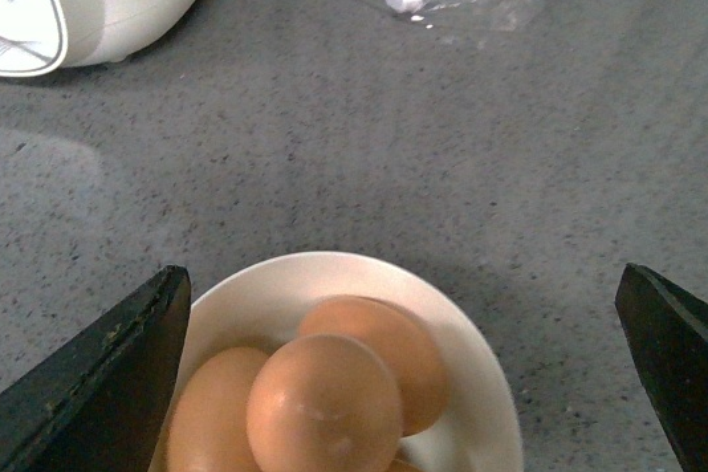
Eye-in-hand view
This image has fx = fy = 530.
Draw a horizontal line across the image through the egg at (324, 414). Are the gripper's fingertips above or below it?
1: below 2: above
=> 2
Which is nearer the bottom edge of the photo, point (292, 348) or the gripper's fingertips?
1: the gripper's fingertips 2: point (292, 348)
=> 2
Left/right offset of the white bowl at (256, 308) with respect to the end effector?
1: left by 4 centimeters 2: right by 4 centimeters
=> 1
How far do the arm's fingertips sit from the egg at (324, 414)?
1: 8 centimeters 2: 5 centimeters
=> 2
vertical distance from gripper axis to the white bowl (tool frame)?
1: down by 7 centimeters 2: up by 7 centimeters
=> 1
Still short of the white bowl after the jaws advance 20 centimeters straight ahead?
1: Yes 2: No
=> 2
